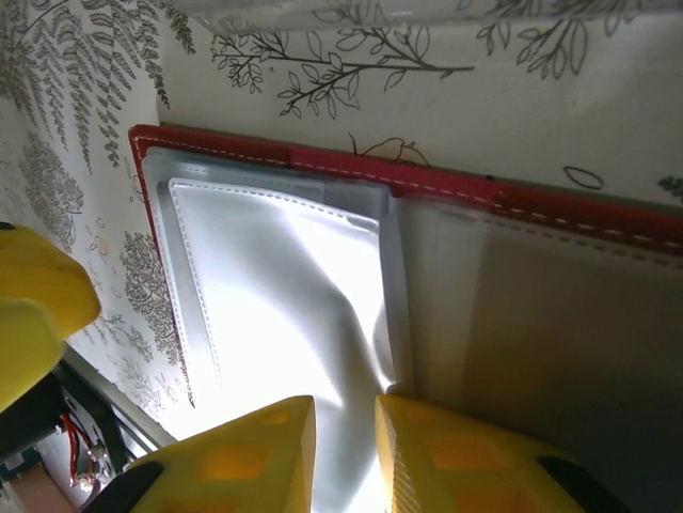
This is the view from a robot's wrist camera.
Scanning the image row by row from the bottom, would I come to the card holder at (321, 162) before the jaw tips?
No
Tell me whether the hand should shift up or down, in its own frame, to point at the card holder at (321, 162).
Up
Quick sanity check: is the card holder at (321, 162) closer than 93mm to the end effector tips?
Yes
